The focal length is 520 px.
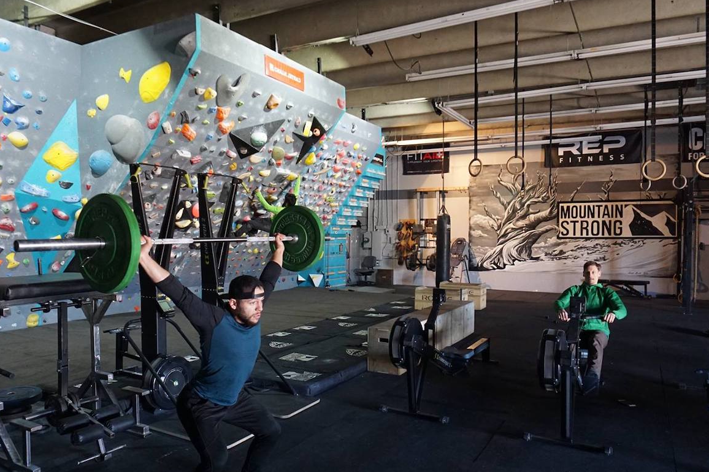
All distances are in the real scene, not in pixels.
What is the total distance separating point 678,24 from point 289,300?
627 centimetres

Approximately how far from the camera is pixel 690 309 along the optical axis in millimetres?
7650

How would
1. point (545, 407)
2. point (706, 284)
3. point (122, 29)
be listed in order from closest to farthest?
point (545, 407) → point (122, 29) → point (706, 284)

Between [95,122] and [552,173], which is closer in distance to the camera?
[95,122]

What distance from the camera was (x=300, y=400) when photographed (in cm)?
348

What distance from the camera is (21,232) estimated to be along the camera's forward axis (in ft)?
15.8

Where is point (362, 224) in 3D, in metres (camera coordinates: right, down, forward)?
(0.18, -0.26, 12.01)

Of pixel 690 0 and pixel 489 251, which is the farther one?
pixel 489 251

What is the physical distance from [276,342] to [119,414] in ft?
7.72

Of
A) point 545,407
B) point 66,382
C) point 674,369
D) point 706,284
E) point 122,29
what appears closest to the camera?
point 66,382

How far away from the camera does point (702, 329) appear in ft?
20.4

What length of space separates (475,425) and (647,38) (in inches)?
180

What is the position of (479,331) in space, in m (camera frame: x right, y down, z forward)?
(1.50, 1.14, 6.26)

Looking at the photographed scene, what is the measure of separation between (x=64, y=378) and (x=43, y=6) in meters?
3.28

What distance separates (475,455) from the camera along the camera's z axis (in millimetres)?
2682

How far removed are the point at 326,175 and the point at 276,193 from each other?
1.00 meters

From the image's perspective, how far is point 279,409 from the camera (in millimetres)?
3279

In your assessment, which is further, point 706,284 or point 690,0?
point 706,284

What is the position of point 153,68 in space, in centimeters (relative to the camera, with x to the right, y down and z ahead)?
(-169, -140, 434)

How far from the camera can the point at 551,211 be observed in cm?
1026

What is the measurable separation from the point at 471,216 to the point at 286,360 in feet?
23.8

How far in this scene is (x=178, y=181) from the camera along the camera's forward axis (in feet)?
9.76

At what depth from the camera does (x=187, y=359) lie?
14.1 feet
